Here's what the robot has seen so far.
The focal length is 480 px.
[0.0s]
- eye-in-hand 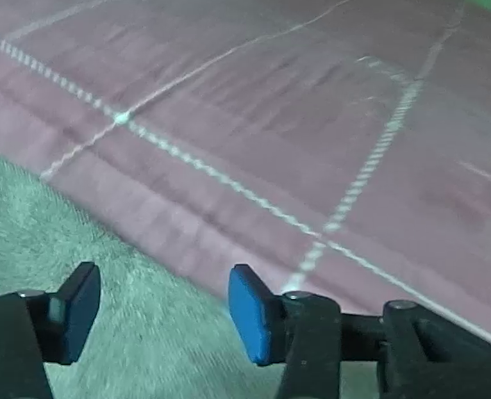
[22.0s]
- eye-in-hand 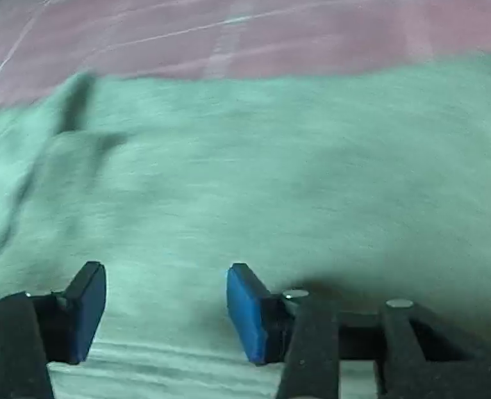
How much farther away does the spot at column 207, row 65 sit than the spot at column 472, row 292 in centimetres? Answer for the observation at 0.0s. 12.8 centimetres
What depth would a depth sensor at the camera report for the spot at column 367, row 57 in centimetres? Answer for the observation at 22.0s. 33.1 centimetres
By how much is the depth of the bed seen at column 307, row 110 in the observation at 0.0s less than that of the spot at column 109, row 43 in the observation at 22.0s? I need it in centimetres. 6.8 centimetres
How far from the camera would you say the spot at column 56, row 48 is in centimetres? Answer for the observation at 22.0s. 50.8 centimetres
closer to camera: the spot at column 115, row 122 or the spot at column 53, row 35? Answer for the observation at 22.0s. the spot at column 115, row 122
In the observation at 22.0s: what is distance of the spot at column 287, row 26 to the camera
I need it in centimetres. 38.7 centimetres
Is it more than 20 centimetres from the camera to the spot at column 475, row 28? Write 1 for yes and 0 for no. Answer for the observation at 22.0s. 1
